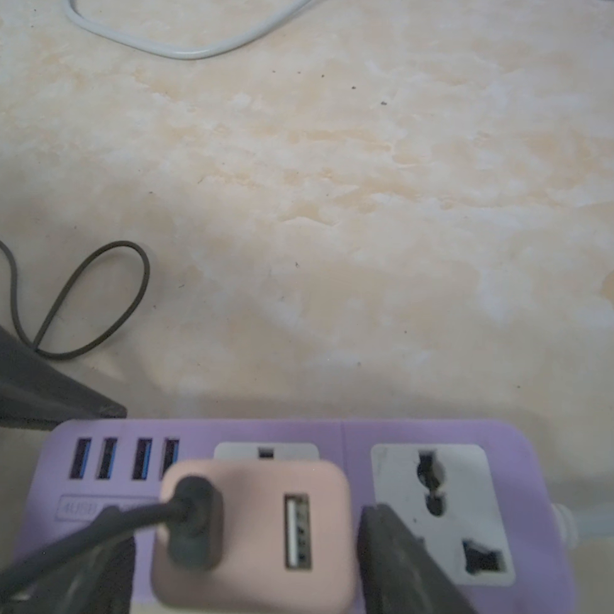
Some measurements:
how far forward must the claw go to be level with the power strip About 0.015 meters
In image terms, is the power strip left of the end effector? No
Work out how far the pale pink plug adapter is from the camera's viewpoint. About 0.076 meters
